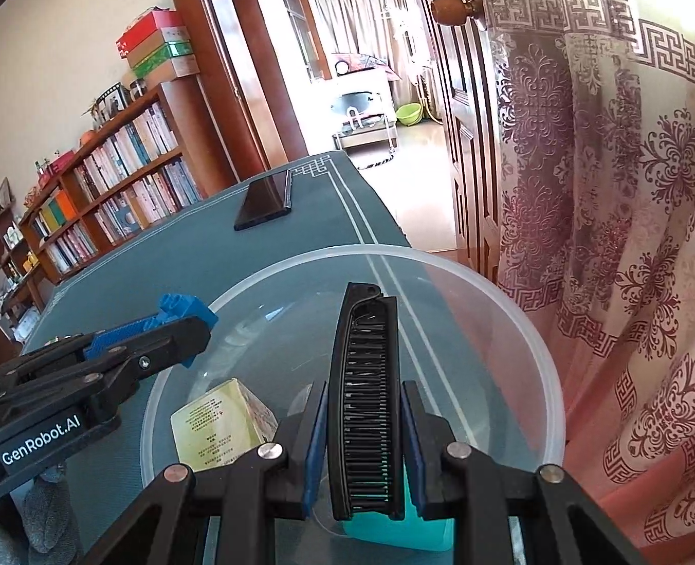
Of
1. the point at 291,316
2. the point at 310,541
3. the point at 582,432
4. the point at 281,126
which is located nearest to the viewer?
the point at 310,541

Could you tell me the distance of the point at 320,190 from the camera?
0.414m

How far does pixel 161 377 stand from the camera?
0.565 feet

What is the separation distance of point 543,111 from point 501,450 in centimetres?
33.7

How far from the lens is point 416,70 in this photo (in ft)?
11.472

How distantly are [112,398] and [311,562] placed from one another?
0.116 meters

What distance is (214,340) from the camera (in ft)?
0.658

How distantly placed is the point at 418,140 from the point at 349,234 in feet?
10.743

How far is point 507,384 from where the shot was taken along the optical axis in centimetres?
14.7

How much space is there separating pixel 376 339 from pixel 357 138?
316.4cm

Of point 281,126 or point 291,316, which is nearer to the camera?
point 291,316

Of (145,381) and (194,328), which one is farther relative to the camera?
(145,381)

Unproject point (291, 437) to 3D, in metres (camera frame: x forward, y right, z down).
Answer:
(0.083, -0.017, 0.045)

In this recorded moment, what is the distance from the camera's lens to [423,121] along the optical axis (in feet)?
12.454

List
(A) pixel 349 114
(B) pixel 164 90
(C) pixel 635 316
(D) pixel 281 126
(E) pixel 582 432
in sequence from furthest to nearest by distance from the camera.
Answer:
(A) pixel 349 114 → (D) pixel 281 126 → (B) pixel 164 90 → (E) pixel 582 432 → (C) pixel 635 316

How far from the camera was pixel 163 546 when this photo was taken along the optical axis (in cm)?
3.9

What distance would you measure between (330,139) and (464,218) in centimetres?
242.2

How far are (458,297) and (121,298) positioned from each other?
1.419 ft

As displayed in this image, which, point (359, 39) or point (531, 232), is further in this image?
point (359, 39)

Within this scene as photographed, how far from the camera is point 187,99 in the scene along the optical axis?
91.8 centimetres

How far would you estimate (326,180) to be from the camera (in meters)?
0.440

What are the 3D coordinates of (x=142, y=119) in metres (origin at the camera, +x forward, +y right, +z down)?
(0.926, -0.802, -0.655)

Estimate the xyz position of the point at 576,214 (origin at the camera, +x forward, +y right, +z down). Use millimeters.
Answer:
(302, 271, -89)
